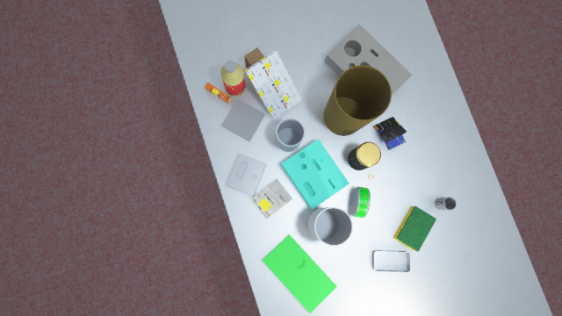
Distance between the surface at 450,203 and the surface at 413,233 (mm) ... 143
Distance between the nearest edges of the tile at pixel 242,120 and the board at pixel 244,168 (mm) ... 44
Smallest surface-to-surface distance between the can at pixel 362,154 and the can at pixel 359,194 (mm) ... 49
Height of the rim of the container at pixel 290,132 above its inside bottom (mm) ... 108
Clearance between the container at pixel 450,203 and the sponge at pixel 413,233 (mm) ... 34
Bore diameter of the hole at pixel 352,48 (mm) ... 50
